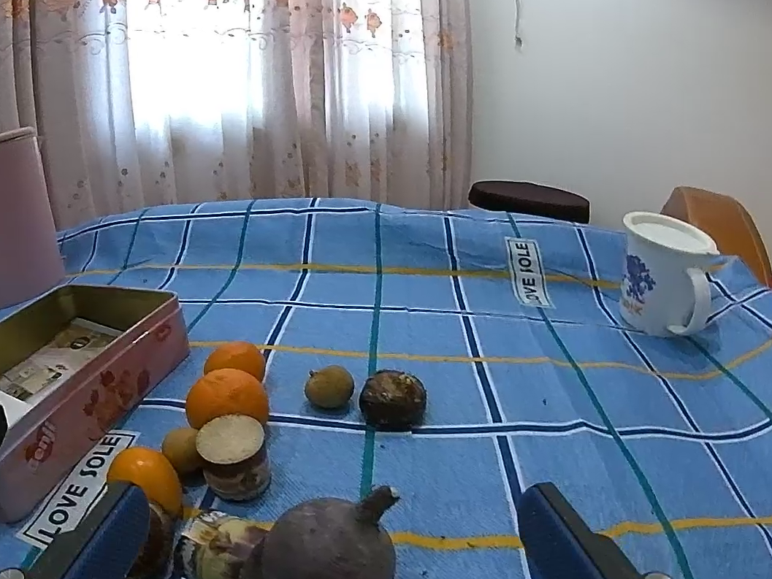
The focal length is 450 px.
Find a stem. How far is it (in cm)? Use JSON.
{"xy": [381, 497], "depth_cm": 14.1}
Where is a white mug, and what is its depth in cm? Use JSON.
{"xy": [665, 286], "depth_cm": 31.5}
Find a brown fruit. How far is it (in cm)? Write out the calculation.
Position in the image: (328, 388)
Opposite edges: (304, 387), (353, 387)
Apparent size = 353 - 304 = 49 px
Real size ≈ 2.9 cm
Distance from the camera = focal length × real size / apparent size = 450 × 2.9 / 49 = 26.6 cm
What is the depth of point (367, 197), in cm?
188.0
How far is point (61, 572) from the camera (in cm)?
6.6
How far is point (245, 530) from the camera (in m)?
0.162
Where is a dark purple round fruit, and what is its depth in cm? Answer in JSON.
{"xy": [328, 556], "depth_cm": 13.2}
